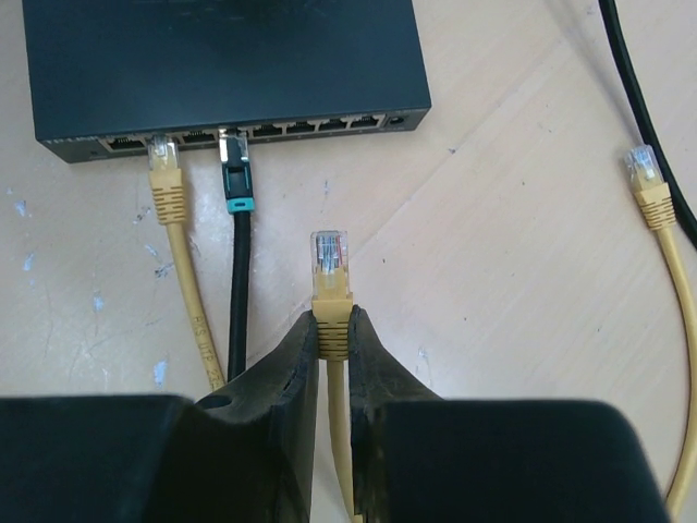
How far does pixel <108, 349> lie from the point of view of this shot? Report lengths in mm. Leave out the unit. 176
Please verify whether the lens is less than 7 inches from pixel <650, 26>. nope
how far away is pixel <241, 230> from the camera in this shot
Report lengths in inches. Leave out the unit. 7.0
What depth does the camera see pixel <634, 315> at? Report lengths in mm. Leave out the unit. 218
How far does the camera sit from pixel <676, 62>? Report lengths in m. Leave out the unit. 0.243
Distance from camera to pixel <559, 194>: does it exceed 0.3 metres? nope
